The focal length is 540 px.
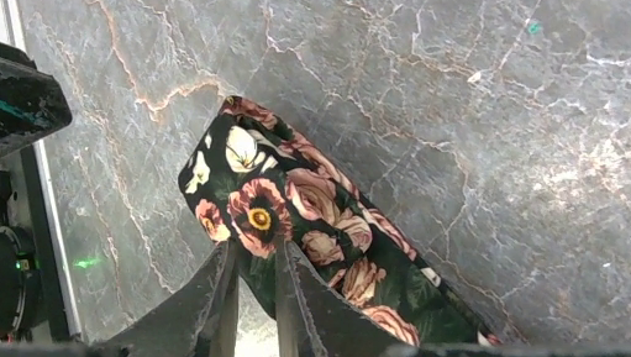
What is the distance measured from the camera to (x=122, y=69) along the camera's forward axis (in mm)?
267

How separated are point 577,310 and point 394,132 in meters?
0.069

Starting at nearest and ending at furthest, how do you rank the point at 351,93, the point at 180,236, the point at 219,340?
the point at 219,340 < the point at 351,93 < the point at 180,236

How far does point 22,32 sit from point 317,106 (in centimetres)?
27.3

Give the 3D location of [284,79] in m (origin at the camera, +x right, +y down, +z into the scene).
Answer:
(-0.012, -0.036, 0.197)

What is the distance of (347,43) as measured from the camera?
0.593ft

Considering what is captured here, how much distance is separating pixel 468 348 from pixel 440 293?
111mm

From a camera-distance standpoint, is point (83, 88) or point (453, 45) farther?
point (83, 88)

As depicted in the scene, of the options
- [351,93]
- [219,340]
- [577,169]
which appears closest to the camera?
[219,340]

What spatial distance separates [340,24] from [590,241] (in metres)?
0.102

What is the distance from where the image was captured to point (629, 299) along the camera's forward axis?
126mm

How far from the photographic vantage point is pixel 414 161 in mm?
162

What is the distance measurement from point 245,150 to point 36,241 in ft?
0.653

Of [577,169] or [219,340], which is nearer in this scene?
[219,340]

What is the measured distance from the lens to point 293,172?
0.514 ft

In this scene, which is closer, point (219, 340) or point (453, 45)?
point (219, 340)

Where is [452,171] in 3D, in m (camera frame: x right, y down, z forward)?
(0.038, -0.002, 0.154)

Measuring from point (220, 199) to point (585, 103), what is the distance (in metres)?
0.102

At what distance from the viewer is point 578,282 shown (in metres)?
0.133

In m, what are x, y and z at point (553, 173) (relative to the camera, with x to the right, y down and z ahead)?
(0.058, -0.001, 0.138)

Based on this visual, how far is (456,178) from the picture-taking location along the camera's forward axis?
0.504 feet

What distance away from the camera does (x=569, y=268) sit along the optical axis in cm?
13.4

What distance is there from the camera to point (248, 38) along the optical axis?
0.210m
